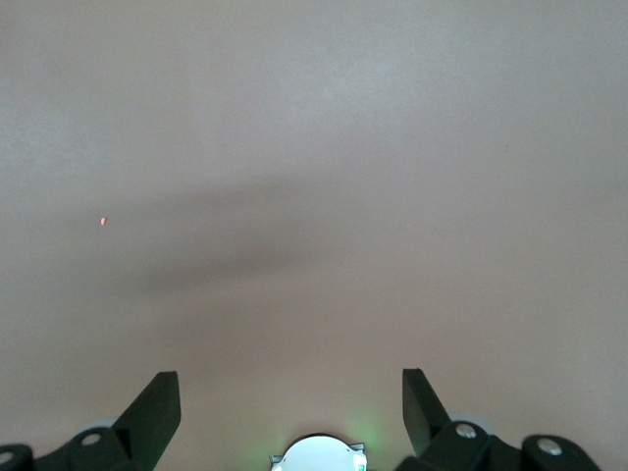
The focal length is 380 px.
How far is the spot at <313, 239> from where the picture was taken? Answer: 24.5in
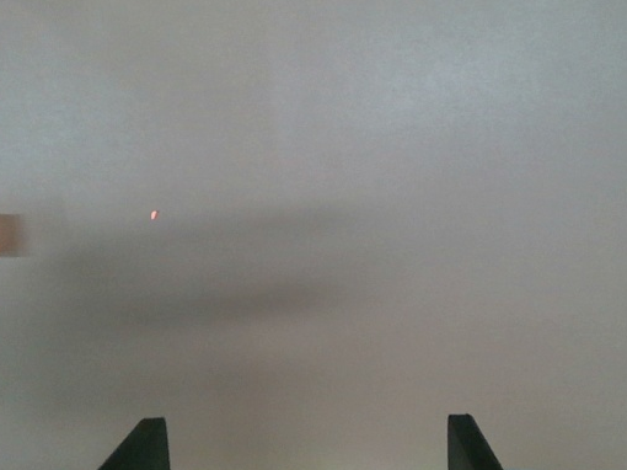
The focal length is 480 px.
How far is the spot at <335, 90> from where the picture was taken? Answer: 23.7in
